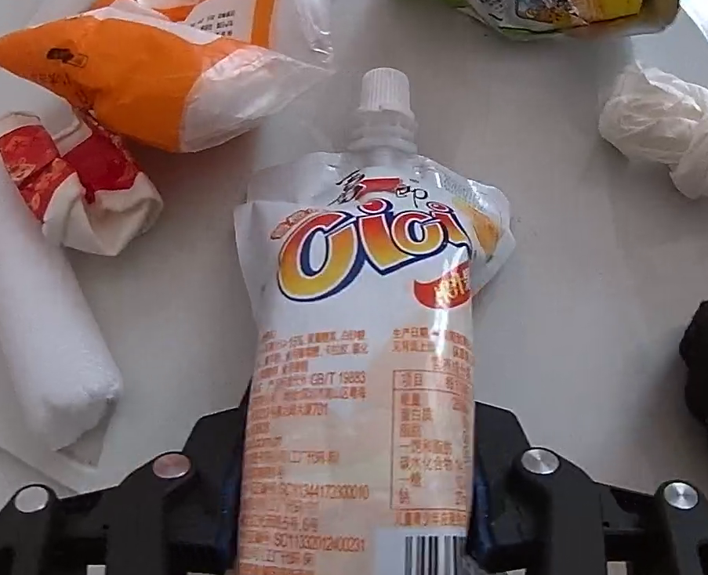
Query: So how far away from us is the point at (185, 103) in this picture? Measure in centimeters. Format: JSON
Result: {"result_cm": 10.9}
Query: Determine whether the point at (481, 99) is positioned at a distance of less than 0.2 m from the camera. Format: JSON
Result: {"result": true}
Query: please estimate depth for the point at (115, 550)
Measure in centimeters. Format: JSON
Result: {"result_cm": 5.7}
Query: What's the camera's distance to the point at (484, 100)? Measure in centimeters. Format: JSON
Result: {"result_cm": 15.4}
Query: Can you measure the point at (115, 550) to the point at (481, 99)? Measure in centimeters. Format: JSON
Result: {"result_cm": 16.4}
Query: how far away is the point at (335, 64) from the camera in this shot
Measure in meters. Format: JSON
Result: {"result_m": 0.163}
